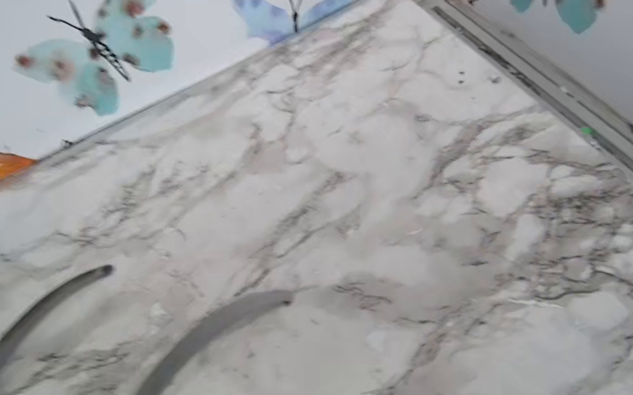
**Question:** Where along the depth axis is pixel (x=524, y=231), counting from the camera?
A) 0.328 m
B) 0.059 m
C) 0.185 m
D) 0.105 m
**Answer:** A

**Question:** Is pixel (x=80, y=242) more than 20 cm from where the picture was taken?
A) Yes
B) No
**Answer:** A

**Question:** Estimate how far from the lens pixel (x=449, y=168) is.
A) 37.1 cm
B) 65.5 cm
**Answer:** A

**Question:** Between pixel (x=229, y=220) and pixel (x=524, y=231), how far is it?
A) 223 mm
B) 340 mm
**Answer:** A

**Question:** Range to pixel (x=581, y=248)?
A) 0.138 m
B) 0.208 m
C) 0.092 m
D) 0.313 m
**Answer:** D

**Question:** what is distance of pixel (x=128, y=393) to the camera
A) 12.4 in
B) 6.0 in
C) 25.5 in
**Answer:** A

